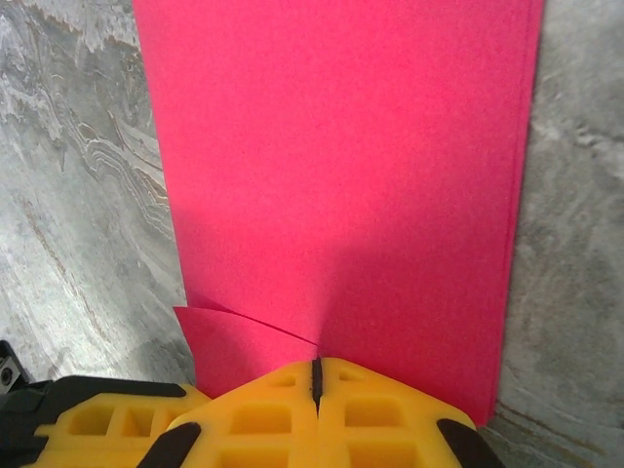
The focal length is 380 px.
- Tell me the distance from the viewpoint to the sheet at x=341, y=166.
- 76 mm.
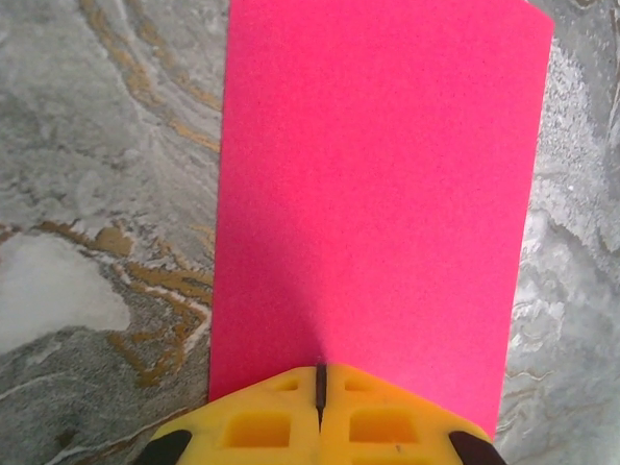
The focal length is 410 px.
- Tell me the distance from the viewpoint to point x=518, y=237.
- 130 mm.
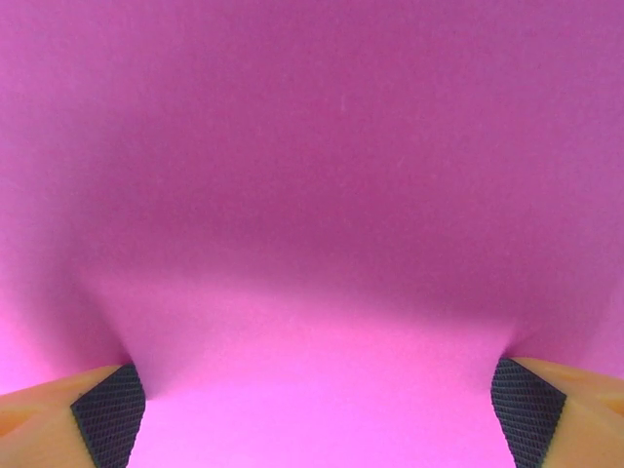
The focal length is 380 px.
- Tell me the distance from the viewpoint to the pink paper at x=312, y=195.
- 71 mm.
